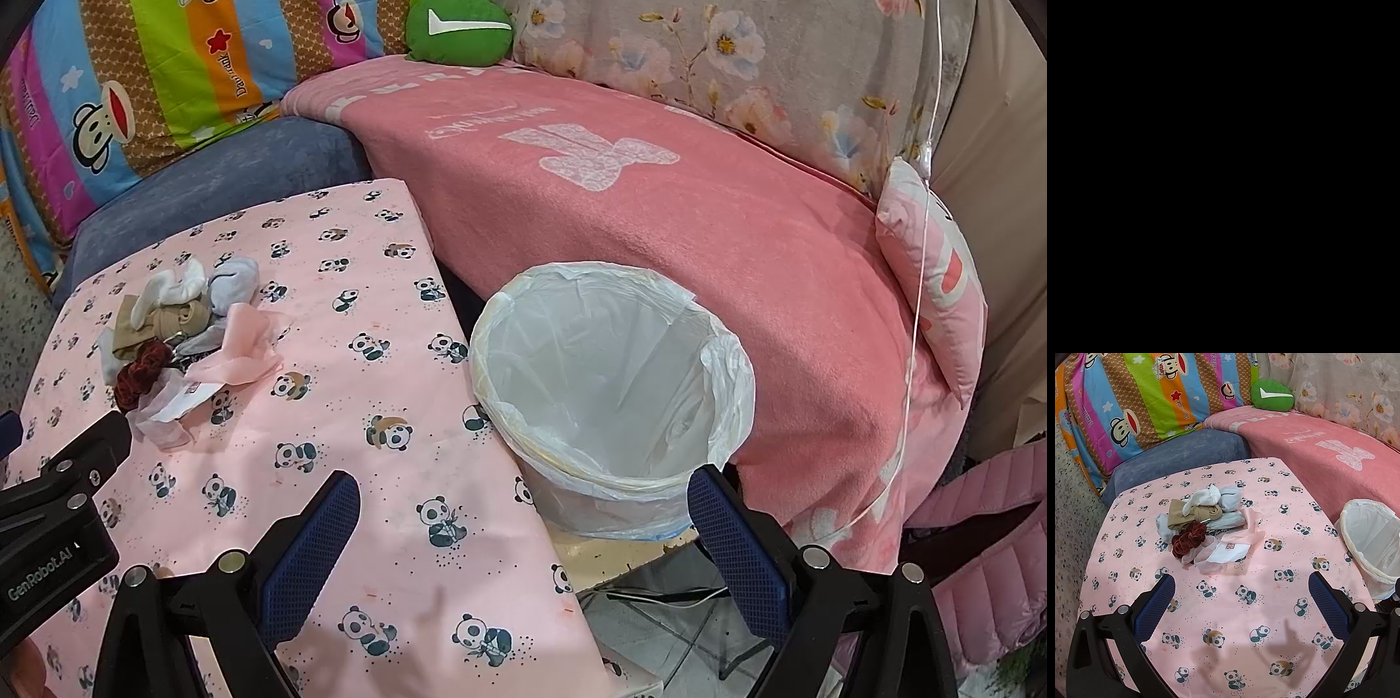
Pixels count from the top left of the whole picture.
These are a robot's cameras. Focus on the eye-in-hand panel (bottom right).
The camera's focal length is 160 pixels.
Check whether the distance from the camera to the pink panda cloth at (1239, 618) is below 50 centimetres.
yes
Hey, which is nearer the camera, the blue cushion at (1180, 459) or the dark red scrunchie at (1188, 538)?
the dark red scrunchie
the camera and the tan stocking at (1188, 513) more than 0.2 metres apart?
yes
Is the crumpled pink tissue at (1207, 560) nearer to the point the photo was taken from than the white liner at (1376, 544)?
yes
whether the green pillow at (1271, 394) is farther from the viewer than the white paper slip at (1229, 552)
yes
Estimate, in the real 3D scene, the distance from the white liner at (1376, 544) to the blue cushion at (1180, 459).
84.2 centimetres
